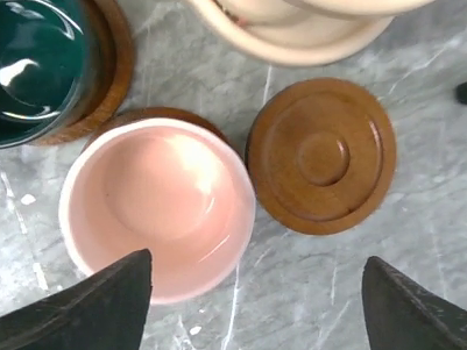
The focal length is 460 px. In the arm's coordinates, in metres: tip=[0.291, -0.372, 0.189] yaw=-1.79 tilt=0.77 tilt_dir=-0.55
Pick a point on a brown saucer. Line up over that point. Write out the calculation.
Brown saucer: at (320, 154)
Where the gripper would land: (194, 200)
Error right in the image ≈ 0.089 m
Error up in the image ≈ 0.030 m
Image right, in the arm's axes = (cos(yaw), sin(yaw)) = (cos(-1.79), sin(-1.79)) = (-0.217, -0.976)
Image up, in the arm's axes = (-sin(yaw), cos(yaw)) = (0.976, -0.217)
Move = error right · image right + error up · image up = 0.089 · (-0.217, -0.976) + 0.030 · (0.976, -0.217) = (0.010, -0.093) m
Goal = tip + move = (0.291, -0.372) + (0.010, -0.093) = (0.301, -0.465) m
Length of the move = √(0.010² + (-0.093)²) = 0.094 m
Lined up already (within 0.02 m)? 0.094 ≥ 0.02, so no
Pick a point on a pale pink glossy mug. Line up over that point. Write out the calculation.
Pale pink glossy mug: at (157, 184)
Where the gripper would land: (194, 200)
Error right in the image ≈ -0.023 m
Error up in the image ≈ 0.011 m
Image right, in the arm's axes = (cos(yaw), sin(yaw)) = (cos(-1.79), sin(-1.79)) = (-0.217, -0.976)
Image up, in the arm's axes = (-sin(yaw), cos(yaw)) = (0.976, -0.217)
Move = error right · image right + error up · image up = -0.023 · (-0.217, -0.976) + 0.011 · (0.976, -0.217) = (0.016, 0.020) m
Goal = tip + move = (0.291, -0.372) + (0.016, 0.020) = (0.307, -0.352) m
Length of the move = √(0.016² + 0.020²) = 0.026 m
Lined up already (within 0.02 m)? 0.026 ≥ 0.02, so no
